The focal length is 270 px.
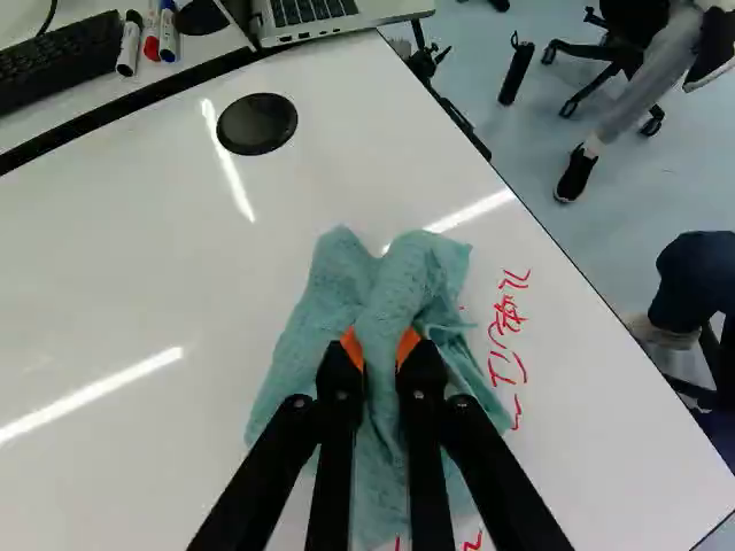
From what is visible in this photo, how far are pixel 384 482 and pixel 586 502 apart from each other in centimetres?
15.6

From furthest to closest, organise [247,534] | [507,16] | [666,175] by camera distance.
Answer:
[507,16]
[666,175]
[247,534]

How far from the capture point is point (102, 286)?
24.5 centimetres

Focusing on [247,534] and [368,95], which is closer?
[247,534]

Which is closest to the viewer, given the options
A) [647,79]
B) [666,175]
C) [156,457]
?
[156,457]

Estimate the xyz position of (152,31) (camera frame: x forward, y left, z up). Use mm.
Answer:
(328, 282, 318)

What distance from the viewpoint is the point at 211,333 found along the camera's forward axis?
0.756ft

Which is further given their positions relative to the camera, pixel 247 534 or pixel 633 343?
pixel 633 343

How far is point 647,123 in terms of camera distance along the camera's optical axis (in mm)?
1235

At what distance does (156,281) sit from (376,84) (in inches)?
12.22

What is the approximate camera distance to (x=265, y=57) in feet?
1.10

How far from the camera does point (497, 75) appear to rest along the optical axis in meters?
1.41

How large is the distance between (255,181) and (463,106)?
4.729 ft

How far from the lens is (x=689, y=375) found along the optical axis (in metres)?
0.90

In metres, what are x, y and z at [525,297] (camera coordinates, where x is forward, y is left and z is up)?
(0.234, -0.125, -0.010)

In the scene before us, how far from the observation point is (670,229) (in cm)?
111.0

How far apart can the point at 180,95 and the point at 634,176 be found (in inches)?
64.86

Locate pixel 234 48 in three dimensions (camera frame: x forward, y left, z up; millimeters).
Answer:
(334, 178, 295)

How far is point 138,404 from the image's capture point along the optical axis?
0.21 meters

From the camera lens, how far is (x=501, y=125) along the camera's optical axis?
1.31 m

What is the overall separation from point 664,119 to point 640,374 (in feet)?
6.04

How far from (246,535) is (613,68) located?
6.435 feet

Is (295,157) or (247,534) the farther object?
(295,157)
